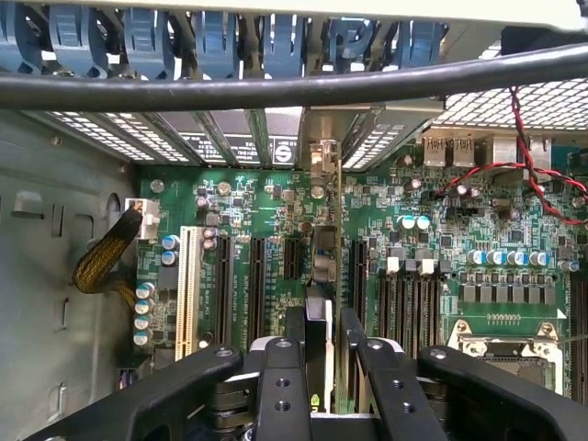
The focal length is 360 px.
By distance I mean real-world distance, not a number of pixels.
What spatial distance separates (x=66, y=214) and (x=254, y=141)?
0.09 metres

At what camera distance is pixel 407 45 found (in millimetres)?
105

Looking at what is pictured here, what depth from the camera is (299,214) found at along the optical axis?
0.23m

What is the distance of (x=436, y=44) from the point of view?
105mm

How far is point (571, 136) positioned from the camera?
0.20m

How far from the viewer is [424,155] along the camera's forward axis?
216 mm

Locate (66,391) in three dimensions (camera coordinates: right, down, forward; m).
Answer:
(-0.107, 0.079, 0.169)

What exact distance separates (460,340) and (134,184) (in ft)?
0.75

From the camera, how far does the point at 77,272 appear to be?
0.516ft

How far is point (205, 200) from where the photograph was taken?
219 millimetres

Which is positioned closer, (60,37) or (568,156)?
(60,37)

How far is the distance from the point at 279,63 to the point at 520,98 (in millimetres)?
115

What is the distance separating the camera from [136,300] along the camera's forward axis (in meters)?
0.22

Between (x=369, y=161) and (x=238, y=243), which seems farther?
(x=238, y=243)

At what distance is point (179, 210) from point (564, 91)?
8.03 inches

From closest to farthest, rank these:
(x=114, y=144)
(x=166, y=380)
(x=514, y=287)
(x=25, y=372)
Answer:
1. (x=166, y=380)
2. (x=25, y=372)
3. (x=114, y=144)
4. (x=514, y=287)

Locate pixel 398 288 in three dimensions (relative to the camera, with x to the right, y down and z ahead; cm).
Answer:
(6.5, 3.9, 22.3)

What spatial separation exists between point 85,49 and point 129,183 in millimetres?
132

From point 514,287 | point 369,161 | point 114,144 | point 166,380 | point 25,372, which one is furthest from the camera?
point 514,287

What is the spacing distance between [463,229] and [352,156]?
0.10 meters

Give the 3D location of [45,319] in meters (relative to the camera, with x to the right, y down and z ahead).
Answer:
(-0.106, 0.040, 0.152)

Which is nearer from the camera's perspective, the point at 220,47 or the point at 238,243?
the point at 220,47

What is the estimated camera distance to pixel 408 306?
0.22 m
